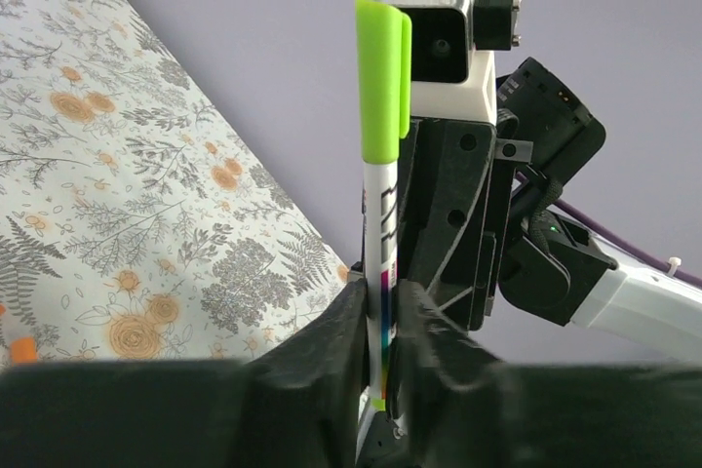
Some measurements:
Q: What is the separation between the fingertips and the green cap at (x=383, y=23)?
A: 3.4 inches
